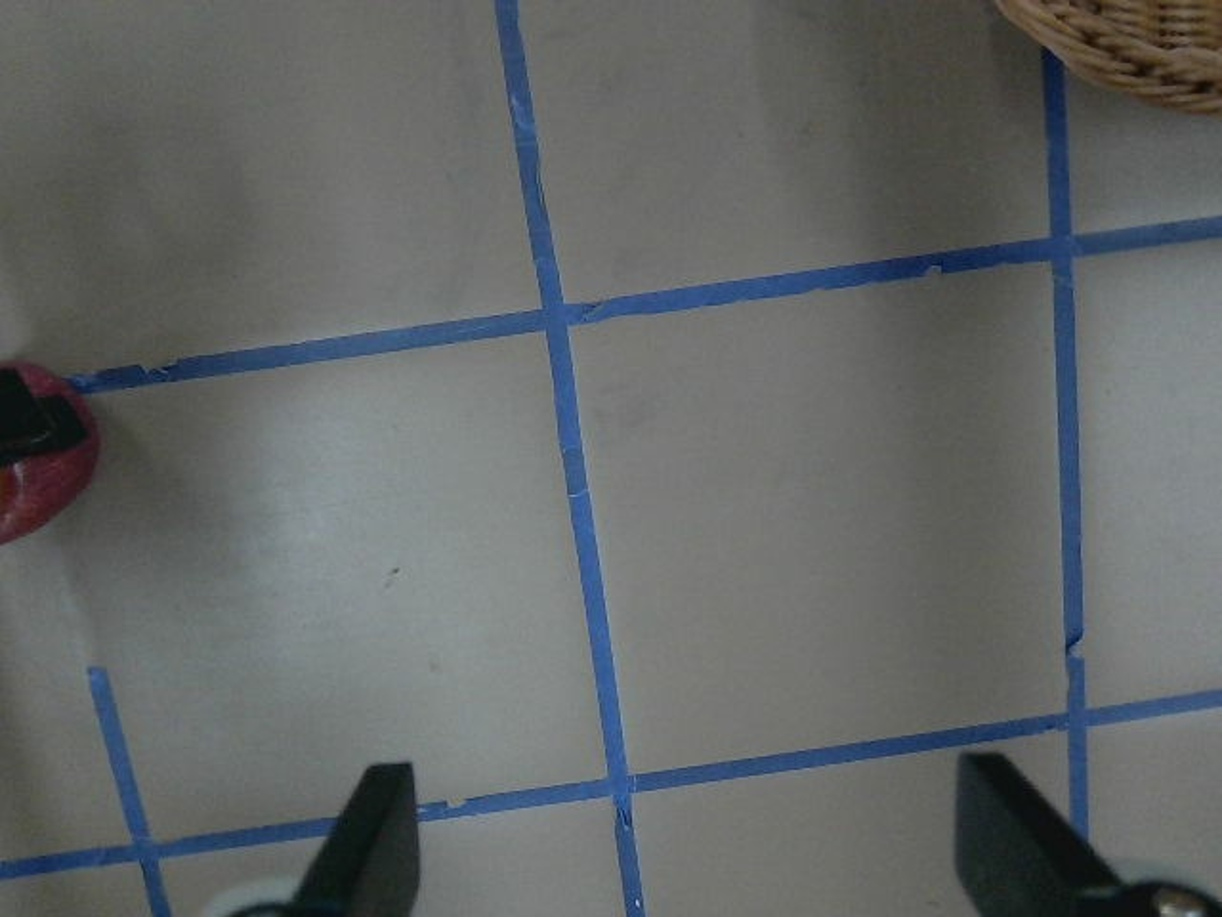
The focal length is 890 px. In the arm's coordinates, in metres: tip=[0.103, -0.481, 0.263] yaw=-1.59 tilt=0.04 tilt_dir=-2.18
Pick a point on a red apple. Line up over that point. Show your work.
Red apple: at (41, 486)
Spot straight below the gripper: (624, 506)
Error right in the image ≈ -0.238 m
Error up in the image ≈ 0.025 m
Image right, in the arm's axes = (cos(yaw), sin(yaw)) = (cos(-1.59), sin(-1.59)) = (-0.019, -1.000)
Image up, in the arm's axes = (-sin(yaw), cos(yaw)) = (1.000, -0.019)
Move = error right × image right + error up × image up = -0.238 × (-0.019, -1.000) + 0.025 × (1.000, -0.019) = (0.030, 0.238) m
Goal = tip + move = (0.103, -0.481) + (0.030, 0.238) = (0.133, -0.243) m
Length of the move = √(0.030² + 0.238²) = 0.240 m
Already lined up (within 0.02 m)? 0.240 ≥ 0.02, so no
